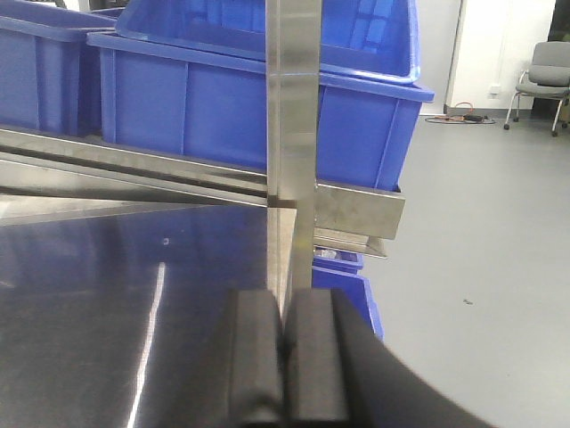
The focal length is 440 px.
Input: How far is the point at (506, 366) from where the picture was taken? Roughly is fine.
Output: 1.3 meters.
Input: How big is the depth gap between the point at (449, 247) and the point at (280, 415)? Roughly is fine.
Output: 1.9 meters.
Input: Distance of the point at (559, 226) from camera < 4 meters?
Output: Yes.
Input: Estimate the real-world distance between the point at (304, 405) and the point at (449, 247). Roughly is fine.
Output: 2.0 meters.
